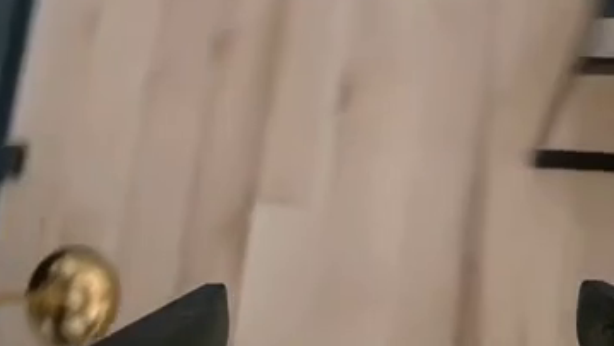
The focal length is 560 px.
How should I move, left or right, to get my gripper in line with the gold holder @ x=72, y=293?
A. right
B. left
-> B
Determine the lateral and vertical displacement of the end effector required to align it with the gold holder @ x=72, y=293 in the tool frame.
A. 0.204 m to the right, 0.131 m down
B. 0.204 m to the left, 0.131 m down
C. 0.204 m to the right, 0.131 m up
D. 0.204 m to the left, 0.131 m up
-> B
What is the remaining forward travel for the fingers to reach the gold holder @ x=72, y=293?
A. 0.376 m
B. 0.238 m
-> B
